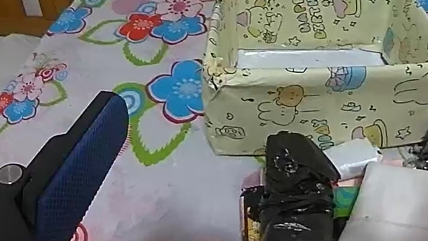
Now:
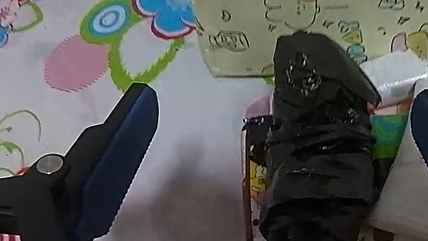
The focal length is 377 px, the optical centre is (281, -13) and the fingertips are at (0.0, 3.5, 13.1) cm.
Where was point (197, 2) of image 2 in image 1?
[208, 105]
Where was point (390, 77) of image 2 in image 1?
[349, 160]
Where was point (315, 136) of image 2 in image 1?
[294, 203]
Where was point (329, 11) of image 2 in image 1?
[305, 113]
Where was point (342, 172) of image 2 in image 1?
[312, 226]
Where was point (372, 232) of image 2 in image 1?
out of view
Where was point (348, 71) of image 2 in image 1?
[317, 160]
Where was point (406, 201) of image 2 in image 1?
out of view
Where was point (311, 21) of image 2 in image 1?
[291, 120]
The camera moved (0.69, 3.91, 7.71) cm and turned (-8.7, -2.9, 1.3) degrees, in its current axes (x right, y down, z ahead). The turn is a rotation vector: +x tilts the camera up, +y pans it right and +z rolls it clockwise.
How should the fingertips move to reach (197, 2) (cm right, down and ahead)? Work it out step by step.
In image 1: (208, 105)
Lens distortion: too large to triangulate
Depth by eye ~ 20.6 cm
Right of the camera = (x - centre x) * depth / focal length = (197 - 281) * 20.6 / 377 = -4.6 cm
Down from the camera = (y - centre y) * depth / focal length = (2 - (-13)) * 20.6 / 377 = 0.8 cm
Offset = (right, down, depth) - fingertips = (-4.6, 0.8, 20.6) - (0.0, 3.5, 13.1) = (-4.6, -2.7, 7.5) cm
Between the fingers? no
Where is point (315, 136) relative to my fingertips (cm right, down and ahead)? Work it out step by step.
In image 1: (294, 203)
Lens distortion: too large to triangulate
Depth by eye ~ 15.0 cm
Right of the camera ~ 1.4 cm
Down from the camera ~ 6.3 cm
Offset = (right, down, depth) - fingertips = (1.4, 6.3, 15.0) - (0.0, 3.5, 13.1) = (1.4, 2.8, 1.9) cm
Between the fingers? no
